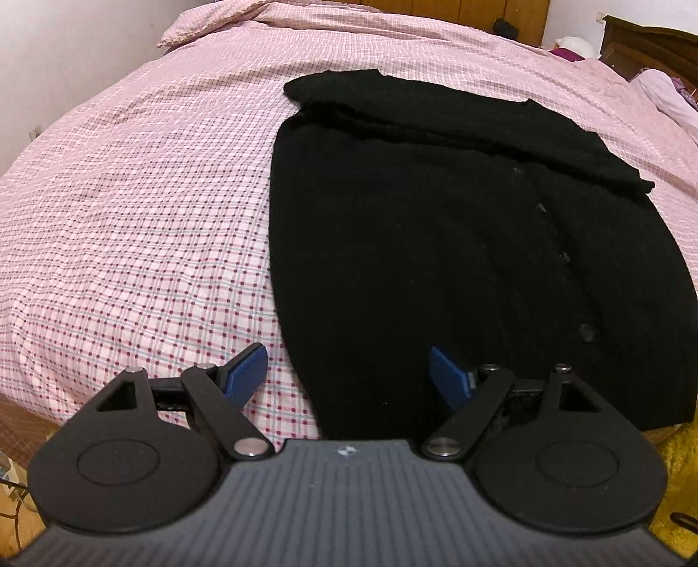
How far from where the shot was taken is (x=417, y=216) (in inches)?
8.30

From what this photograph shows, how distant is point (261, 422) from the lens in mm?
136

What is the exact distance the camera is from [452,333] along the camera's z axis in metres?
0.16

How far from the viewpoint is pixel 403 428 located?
5.25 inches

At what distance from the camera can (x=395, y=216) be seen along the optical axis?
0.21 meters

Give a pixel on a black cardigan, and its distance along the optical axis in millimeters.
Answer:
[458,244], 198 millimeters

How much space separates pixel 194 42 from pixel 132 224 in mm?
885

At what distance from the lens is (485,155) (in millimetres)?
279

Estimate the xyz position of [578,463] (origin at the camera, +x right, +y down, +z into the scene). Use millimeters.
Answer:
(47, 38, 45)

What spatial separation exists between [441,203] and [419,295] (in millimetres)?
85

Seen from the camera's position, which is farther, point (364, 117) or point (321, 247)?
point (364, 117)

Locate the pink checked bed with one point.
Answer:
(130, 217)

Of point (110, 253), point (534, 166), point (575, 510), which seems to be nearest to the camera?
point (575, 510)

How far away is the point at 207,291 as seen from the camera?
172mm

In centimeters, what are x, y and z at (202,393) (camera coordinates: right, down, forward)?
(-4.1, 3.3, 8.1)

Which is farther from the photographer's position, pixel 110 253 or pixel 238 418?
pixel 110 253

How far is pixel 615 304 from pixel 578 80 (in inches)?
45.65

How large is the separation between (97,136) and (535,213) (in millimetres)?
504

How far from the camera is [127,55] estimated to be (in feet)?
4.57
